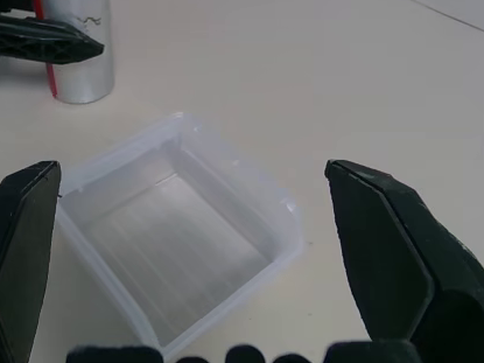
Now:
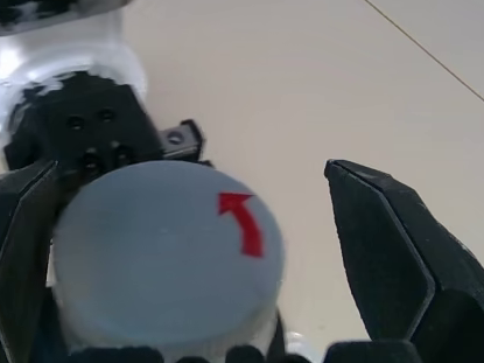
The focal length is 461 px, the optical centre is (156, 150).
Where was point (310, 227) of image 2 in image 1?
[188, 67]
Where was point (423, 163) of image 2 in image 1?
[275, 4]
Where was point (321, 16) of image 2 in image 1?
out of view
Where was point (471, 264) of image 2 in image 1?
on the gripper
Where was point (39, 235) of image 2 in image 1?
on the gripper
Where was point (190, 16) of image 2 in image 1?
out of view
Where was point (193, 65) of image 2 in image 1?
out of view
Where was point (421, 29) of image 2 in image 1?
out of view
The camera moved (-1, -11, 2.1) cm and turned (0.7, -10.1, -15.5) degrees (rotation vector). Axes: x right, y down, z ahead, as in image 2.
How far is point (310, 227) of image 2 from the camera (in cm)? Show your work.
Match in image 1: (188, 67)
Lens distortion: small
Without the rotation = (188, 67) rotated by (-0.7, 10.1, 15.5) degrees = (292, 93)
Shift in y = 93 - 227 = -134 px
Pixels from centre = 93 - 150 = -57 px
Depth = (focal length * move down - pixels from centre * move ahead) / shift = (461 * (-11) - (-57) * 2.1) / (-134) = (-5071 - (-119.7)) / (-134) = -4951.3 / (-134) = 37.0 cm
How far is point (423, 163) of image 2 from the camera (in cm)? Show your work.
Match in image 1: (275, 4)
Lens distortion: small
Without the rotation = (275, 4) rotated by (-0.7, 10.1, 15.5) degrees = (403, 51)
Shift in y = 51 - 163 = -112 px
Pixels from centre = 51 - 150 = -99 px
Depth = (focal length * move down - pixels from centre * move ahead) / shift = (461 * (-11) - (-99) * 2.1) / (-112) = (-5071 - (-207.9)) / (-112) = -4863.1 / (-112) = 43.4 cm
